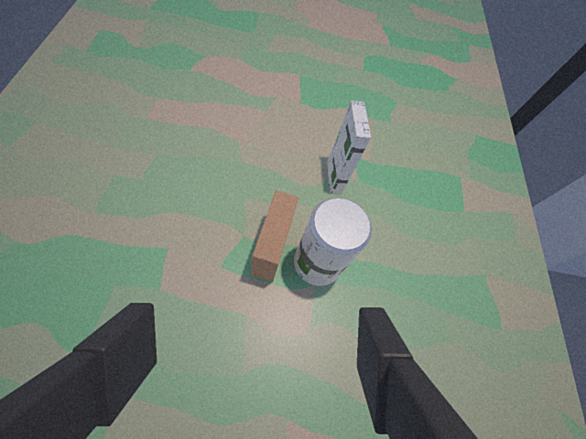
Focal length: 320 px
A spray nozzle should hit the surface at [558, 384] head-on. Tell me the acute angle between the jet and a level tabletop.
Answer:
90 degrees
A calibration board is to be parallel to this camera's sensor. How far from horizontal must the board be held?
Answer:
28 degrees
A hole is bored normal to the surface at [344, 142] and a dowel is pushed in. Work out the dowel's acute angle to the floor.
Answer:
0 degrees
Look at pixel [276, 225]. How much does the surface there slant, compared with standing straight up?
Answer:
90 degrees
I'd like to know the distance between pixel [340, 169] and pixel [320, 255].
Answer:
6.1 in
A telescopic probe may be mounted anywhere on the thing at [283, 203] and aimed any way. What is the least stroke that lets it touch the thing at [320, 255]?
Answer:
0.7 in
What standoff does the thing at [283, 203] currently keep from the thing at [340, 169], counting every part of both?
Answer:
3.1 in
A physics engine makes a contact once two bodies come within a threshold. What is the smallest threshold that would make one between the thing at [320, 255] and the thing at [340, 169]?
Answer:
3.2 in
